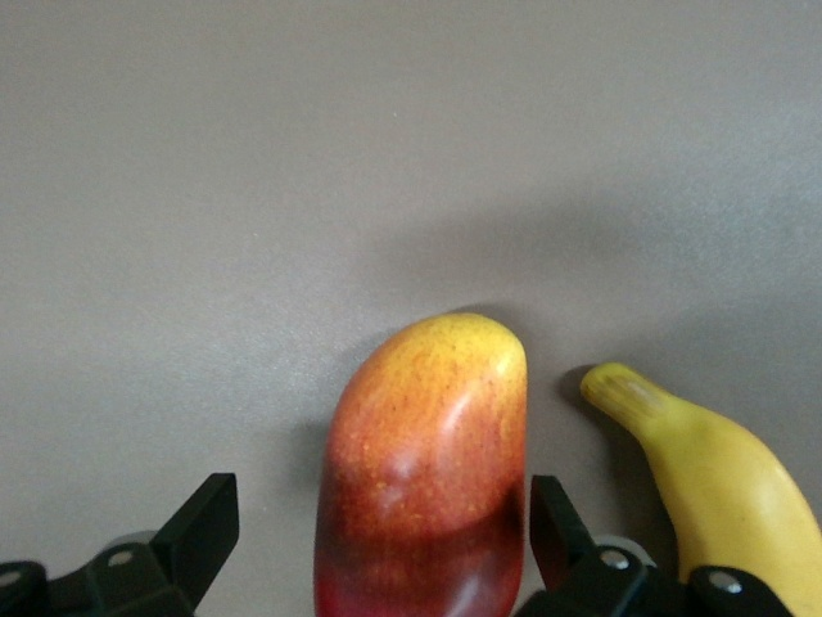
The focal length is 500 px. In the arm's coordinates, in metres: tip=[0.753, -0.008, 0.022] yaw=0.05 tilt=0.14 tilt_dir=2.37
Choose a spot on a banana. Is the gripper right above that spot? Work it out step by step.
Banana: at (713, 482)
Spot straight below the gripper: (383, 502)
Gap right in the image ≈ 0.103 m
Gap up in the image ≈ 0.009 m
Image right, in the arm's axes = (cos(yaw), sin(yaw)) = (cos(0.05), sin(0.05)) = (0.999, 0.050)
Image up, in the arm's axes = (-sin(yaw), cos(yaw)) = (-0.050, 0.999)
Move = gap right × image right + gap up × image up = 0.103 × (0.999, 0.050) + 0.009 × (-0.050, 0.999) = (0.102, 0.014) m
Goal = tip + move = (0.753, -0.008) + (0.102, 0.014) = (0.855, 0.006) m
Length of the move = √(0.102² + 0.014²) = 0.103 m
Lined up (within 0.02 m)? 0.103 ≥ 0.02, so no
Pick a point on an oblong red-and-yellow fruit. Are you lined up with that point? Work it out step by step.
Oblong red-and-yellow fruit: at (424, 477)
Spot straight below the gripper: (383, 502)
Gap right in the image ≈ 0.016 m
Gap up in the image ≈ 0.018 m
Image right, in the arm's axes = (cos(yaw), sin(yaw)) = (cos(0.05), sin(0.05)) = (0.999, 0.050)
Image up, in the arm's axes = (-sin(yaw), cos(yaw)) = (-0.050, 0.999)
Move = gap right × image right + gap up × image up = 0.016 × (0.999, 0.050) + 0.018 × (-0.050, 0.999) = (0.015, 0.019) m
Goal = tip + move = (0.753, -0.008) + (0.015, 0.019) = (0.768, 0.011) m
Length of the move = √(0.015² + 0.019²) = 0.024 m
Lined up (within 0.02 m)? 0.024 ≥ 0.02, so no
